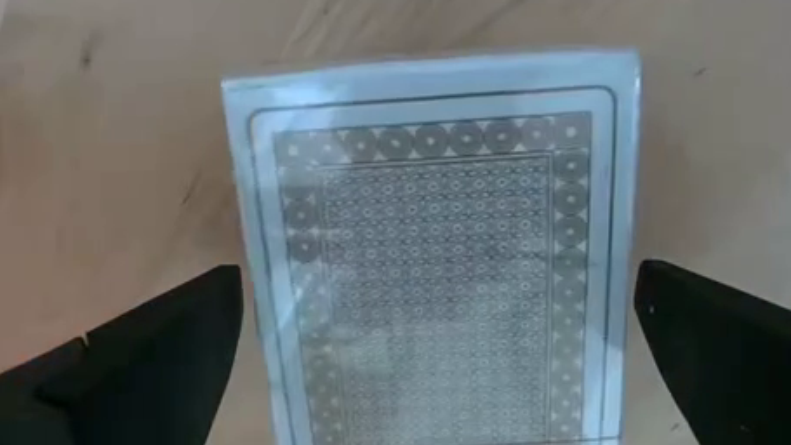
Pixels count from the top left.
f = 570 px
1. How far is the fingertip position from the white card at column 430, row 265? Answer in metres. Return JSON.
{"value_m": 0.016}
